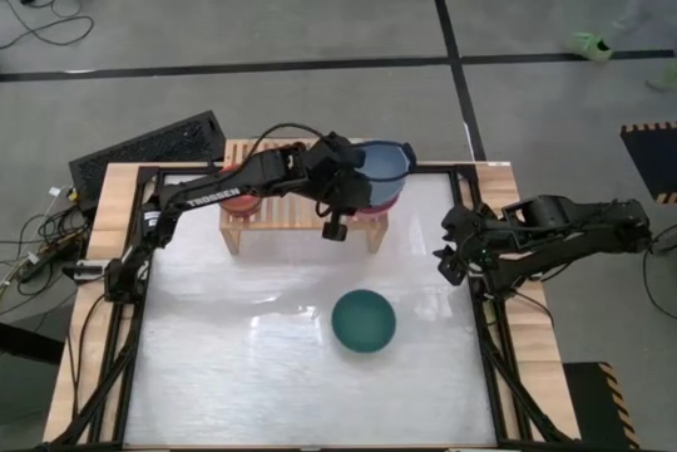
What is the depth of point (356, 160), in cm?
76.8
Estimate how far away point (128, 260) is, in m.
0.833
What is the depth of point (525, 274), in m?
0.867
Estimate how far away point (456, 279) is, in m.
0.743
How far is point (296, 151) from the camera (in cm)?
68.6
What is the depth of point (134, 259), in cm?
82.4
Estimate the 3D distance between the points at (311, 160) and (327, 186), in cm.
8.2
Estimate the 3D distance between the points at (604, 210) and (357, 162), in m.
0.419
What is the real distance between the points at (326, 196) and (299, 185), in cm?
8.0
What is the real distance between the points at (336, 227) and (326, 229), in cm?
2.6
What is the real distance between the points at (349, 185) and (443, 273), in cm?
24.2
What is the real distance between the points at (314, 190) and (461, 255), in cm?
31.2
